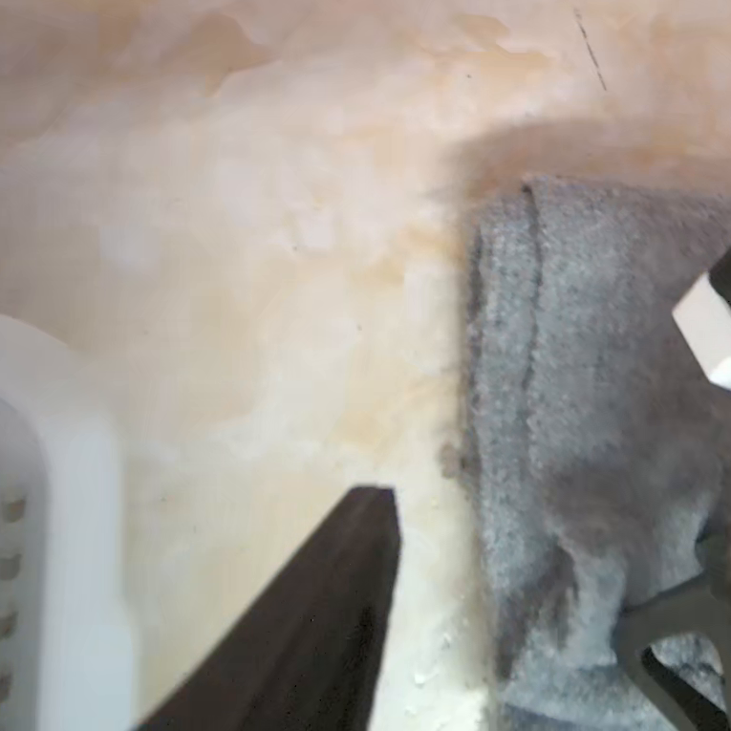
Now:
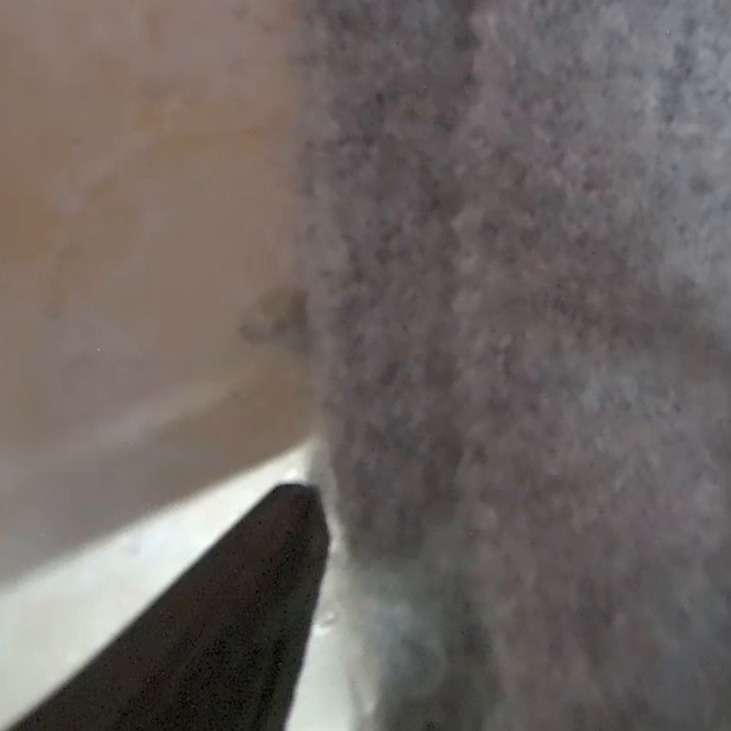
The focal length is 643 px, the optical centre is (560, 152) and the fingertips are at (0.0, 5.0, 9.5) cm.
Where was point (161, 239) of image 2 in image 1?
[415, 434]
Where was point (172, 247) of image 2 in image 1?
[418, 437]
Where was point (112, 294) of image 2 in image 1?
[397, 456]
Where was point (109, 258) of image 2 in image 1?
[397, 442]
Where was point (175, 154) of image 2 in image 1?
[421, 401]
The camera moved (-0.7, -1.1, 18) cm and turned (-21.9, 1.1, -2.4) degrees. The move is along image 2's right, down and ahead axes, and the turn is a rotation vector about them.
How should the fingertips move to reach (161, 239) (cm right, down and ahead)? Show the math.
Same point in image 1: (415, 434)
Lens distortion: small
With the camera's turn undone = (415, 434) rotated by (21.9, -1.1, 2.4) degrees = (409, 167)
Disparity in x = 409 - 161 = 248 px
Pixels from centre = 409 - 560 = -151 px
Depth = (focal length * move right - pixels from centre * move ahead) / disparity = (643 * (-0.7) - (-151) * 18) / 248 = (-450.1 - (-2718)) / 248 = 2267.9 / 248 = 9.1 cm
Right of the camera = (x - centre x) * depth / focal length = (161 - 560) * 9.1 / 643 = -5.6 cm
Down from the camera = (y - centre y) * depth / focal length = (239 - 152) * 9.1 / 643 = 1.2 cm
From the fingertips = (right, down, depth) - fingertips = (-5.6, 1.2, 9.1) - (0.0, 5.0, 9.5) = (-5.6, -3.8, -0.4) cm
Is that point where the fingertips would close? no
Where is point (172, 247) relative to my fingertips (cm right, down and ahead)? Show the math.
Same point in image 1: (418, 437)
Lens distortion: small
With the camera's turn undone = (418, 437) rotated by (21.9, -1.1, 2.4) degrees = (411, 169)
Disparity in x = 411 - 172 = 239 px
Pixels from centre = 411 - 560 = -149 px
Depth = (focal length * move right - pixels from centre * move ahead) / disparity = (643 * (-0.7) - (-149) * 18) / 239 = (-450.1 - (-2682)) / 239 = 2231.9 / 239 = 9.3 cm
Right of the camera = (x - centre x) * depth / focal length = (172 - 560) * 9.3 / 643 = -5.6 cm
Down from the camera = (y - centre y) * depth / focal length = (247 - 152) * 9.3 / 643 = 1.4 cm
From the fingertips = (right, down, depth) - fingertips = (-5.6, 1.4, 9.3) - (0.0, 5.0, 9.5) = (-5.6, -3.6, -0.2) cm
Is that point where the fingertips would close? no
